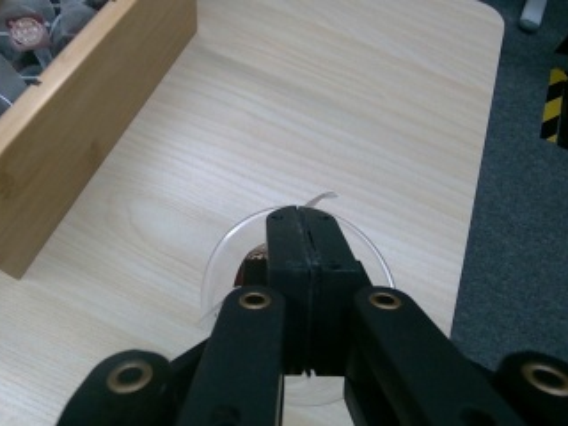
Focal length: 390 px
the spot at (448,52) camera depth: 13.9 inches
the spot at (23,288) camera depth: 8.1 inches
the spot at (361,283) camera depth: 3.3 inches
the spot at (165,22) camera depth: 10.1 inches
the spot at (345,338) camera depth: 3.3 inches
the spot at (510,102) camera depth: 53.1 inches
